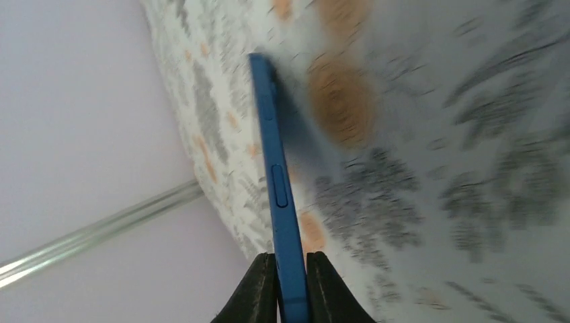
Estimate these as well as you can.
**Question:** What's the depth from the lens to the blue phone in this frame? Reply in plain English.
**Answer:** The picture puts the blue phone at a depth of 2.9 inches.

